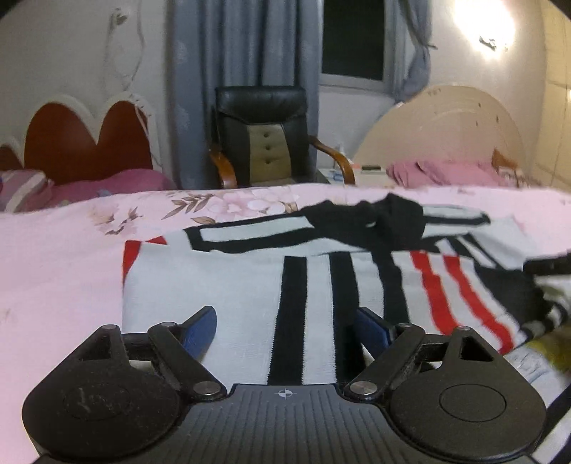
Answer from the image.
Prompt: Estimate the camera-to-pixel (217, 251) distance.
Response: 23.0 cm.

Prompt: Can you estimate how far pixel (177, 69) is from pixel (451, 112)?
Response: About 170.5 cm, straight-line.

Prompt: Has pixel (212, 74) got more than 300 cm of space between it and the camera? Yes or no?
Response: no

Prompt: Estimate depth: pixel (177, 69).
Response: 102.3 cm or so.

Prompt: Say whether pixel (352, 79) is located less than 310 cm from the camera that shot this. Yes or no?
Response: yes

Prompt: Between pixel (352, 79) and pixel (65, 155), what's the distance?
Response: Somewhere around 178.7 cm.

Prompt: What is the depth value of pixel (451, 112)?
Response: Around 140.2 cm.

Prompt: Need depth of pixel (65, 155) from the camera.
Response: I'd say 110.0 cm.

